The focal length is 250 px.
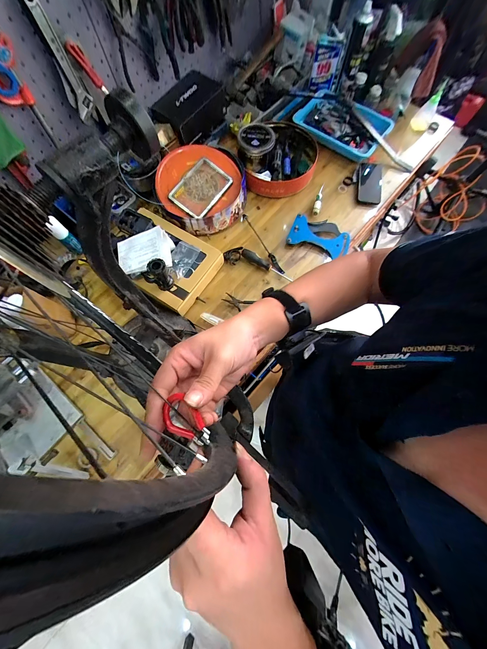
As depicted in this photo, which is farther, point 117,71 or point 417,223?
point 417,223

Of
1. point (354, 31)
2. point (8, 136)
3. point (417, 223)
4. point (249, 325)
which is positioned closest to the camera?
point (249, 325)

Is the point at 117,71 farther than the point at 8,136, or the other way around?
the point at 117,71

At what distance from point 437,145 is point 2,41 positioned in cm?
143.5

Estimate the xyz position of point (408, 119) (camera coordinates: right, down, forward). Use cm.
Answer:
(67.9, -84.2, 101.4)

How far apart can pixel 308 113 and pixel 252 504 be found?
4.289 ft

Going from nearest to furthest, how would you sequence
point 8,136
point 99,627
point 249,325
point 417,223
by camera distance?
point 249,325 → point 8,136 → point 99,627 → point 417,223

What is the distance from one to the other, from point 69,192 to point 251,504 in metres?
0.313

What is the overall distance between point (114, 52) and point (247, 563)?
1.054 m

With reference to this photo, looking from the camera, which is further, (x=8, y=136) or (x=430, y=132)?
(x=430, y=132)

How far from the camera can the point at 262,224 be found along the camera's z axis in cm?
84.5

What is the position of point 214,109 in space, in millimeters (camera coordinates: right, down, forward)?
(-99, -737, 849)

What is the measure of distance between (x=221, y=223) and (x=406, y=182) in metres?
0.784

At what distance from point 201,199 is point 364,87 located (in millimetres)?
923

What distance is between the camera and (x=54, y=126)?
66.6 cm

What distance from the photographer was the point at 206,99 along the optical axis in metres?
0.816

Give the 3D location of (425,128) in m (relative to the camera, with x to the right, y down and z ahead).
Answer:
(0.768, -0.830, 1.045)

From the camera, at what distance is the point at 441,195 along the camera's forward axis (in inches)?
76.46

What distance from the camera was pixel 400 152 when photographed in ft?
3.509

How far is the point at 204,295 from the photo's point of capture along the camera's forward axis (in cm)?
75.6

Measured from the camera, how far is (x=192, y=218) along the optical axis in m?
0.760

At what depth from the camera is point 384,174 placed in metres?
0.923

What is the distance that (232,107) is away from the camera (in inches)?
35.29
